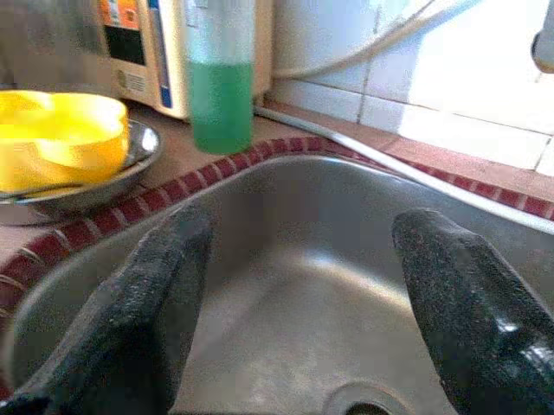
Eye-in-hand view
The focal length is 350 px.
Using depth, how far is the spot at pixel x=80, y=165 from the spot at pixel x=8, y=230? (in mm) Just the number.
64
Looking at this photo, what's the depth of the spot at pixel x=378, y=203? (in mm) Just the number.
350
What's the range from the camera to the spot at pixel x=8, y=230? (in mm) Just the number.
217
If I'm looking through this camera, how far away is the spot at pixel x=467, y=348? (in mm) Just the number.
65
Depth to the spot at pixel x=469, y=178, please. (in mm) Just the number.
316
